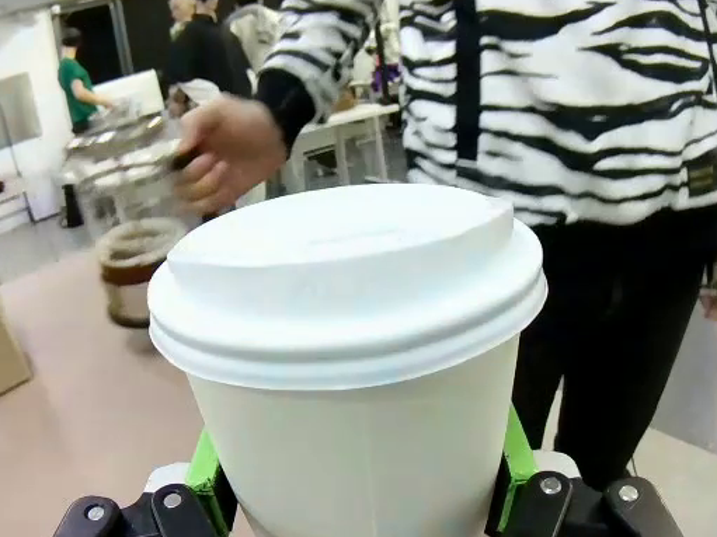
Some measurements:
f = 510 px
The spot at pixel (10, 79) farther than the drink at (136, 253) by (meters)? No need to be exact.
4.3

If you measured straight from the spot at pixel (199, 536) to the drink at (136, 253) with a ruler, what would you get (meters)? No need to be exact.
0.3

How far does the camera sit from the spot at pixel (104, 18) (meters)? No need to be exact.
5.3

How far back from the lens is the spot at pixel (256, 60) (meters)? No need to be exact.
3.0

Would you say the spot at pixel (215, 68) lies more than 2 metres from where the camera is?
yes

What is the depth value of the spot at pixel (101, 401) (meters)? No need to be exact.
0.4

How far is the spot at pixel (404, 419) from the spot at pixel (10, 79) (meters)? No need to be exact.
6.5

